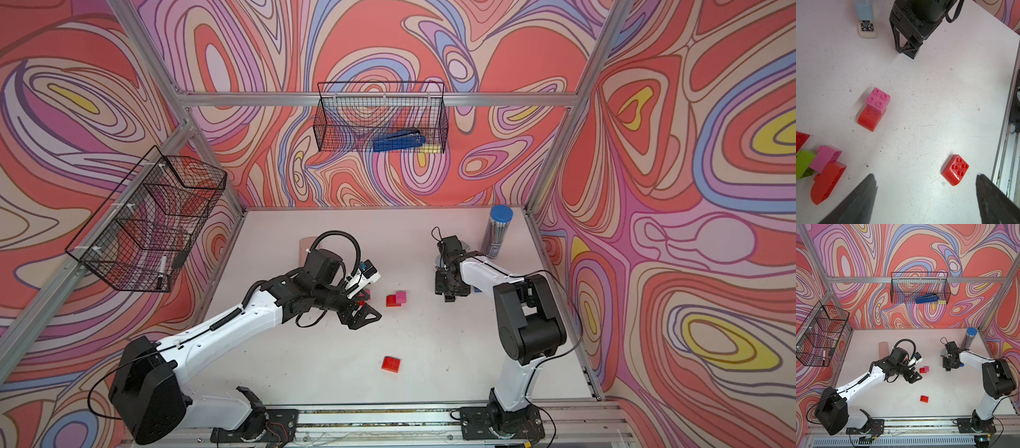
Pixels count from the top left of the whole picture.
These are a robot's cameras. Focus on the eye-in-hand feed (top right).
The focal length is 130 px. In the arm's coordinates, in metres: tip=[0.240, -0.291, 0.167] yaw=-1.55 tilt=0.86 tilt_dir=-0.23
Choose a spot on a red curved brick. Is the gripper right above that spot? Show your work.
Red curved brick: at (868, 121)
Spot straight below the gripper: (901, 169)
Gap right in the picture ≈ -0.064 m
Gap up in the picture ≈ 0.075 m
Picture right, in the arm's axes = (cos(yaw), sin(yaw)) = (cos(-1.55), sin(-1.55)) = (0.021, -1.000)
Picture up, in the arm's axes = (-sin(yaw), cos(yaw)) = (1.000, 0.021)
Move = gap right * picture right + gap up * picture up = -0.064 * (0.021, -1.000) + 0.075 * (1.000, 0.021) = (0.074, 0.066) m
New position = tip + move = (0.240, -0.291) + (0.074, 0.066) = (0.314, -0.225) m
Distance to move = sqrt(0.074^2 + 0.066^2) = 0.099 m
Lined up (within 0.02 m)? 0.099 >= 0.02, so no
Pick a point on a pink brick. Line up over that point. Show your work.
Pink brick: at (877, 99)
Spot straight below the gripper: (901, 169)
Gap right in the picture ≈ -0.052 m
Gap up in the picture ≈ 0.108 m
Picture right, in the arm's axes = (cos(yaw), sin(yaw)) = (cos(-1.55), sin(-1.55)) = (0.021, -1.000)
Picture up, in the arm's axes = (-sin(yaw), cos(yaw)) = (1.000, 0.021)
Move = gap right * picture right + gap up * picture up = -0.052 * (0.021, -1.000) + 0.108 * (1.000, 0.021) = (0.107, 0.054) m
New position = tip + move = (0.240, -0.291) + (0.107, 0.054) = (0.347, -0.237) m
Distance to move = sqrt(0.107^2 + 0.054^2) = 0.120 m
Already lined up (within 0.02 m)? 0.120 >= 0.02, so no
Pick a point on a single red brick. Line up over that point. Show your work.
Single red brick: at (955, 169)
Spot straight below the gripper: (901, 169)
Gap right in the picture ≈ 0.101 m
Gap up in the picture ≈ -0.002 m
Picture right, in the arm's axes = (cos(yaw), sin(yaw)) = (cos(-1.55), sin(-1.55)) = (0.021, -1.000)
Picture up, in the arm's axes = (-sin(yaw), cos(yaw)) = (1.000, 0.021)
Move = gap right * picture right + gap up * picture up = 0.101 * (0.021, -1.000) + (-0.002) * (1.000, 0.021) = (0.000, -0.101) m
New position = tip + move = (0.240, -0.291) + (0.000, -0.101) = (0.240, -0.392) m
Distance to move = sqrt(0.000^2 + (-0.101)^2) = 0.101 m
Already lined up (within 0.02 m)? 0.101 >= 0.02, so no
